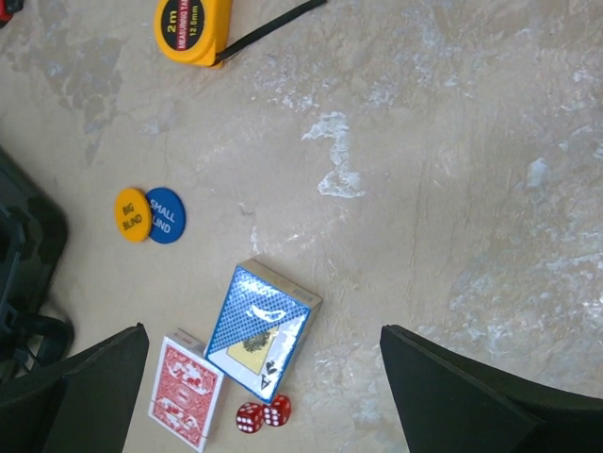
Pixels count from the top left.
1. What distance separates the spot at pixel (503, 268) from the camera (cm)? Answer in JSON.
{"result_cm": 25.1}
2. need distance the spot at pixel (313, 380) to the spot at pixel (208, 45)
I need it in cm. Answer in JSON.
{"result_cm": 25.8}
3. How far does the spot at pixel (123, 266) sit from the spot at pixel (503, 268) (cm)? Answer in JSON.
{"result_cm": 31.6}
4. How far into the scene is the spot at pixel (402, 349), counting from the camera (cm)? Answer in JSON.
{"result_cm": 12.6}
5. Which is farther away in this picture, the spot at pixel (123, 266) or the spot at pixel (208, 45)? Answer in JSON.
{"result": "spot at pixel (123, 266)"}
6. the spot at pixel (29, 333) vs the spot at pixel (380, 112), which is further away
Answer in JSON.
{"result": "spot at pixel (29, 333)"}
